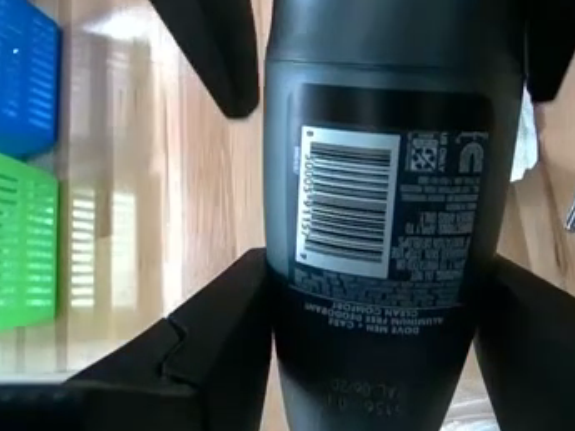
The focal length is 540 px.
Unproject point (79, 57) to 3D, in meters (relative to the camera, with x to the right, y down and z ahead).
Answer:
(-0.139, -0.106, 0.365)

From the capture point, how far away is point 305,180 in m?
0.09

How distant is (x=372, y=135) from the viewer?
0.254 ft

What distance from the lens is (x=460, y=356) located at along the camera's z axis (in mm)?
92

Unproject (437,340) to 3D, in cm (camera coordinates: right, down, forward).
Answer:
(2.4, 2.0, 8.7)

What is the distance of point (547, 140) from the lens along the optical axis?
18.4cm

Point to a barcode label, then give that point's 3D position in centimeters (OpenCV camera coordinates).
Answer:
(387, 170), at (1.5, -0.7, 7.8)

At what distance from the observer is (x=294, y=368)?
9.6 centimetres

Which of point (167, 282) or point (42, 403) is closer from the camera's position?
point (42, 403)

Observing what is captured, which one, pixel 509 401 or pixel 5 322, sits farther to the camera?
pixel 5 322

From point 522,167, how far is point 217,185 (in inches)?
5.83

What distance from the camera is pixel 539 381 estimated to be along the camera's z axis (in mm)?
75

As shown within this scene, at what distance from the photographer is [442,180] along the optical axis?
7.8cm

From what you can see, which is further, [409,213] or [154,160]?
[154,160]

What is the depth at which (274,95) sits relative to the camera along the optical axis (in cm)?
8.8

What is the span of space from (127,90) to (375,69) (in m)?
0.28

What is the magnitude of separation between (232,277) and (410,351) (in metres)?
0.03

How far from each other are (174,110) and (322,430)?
238mm
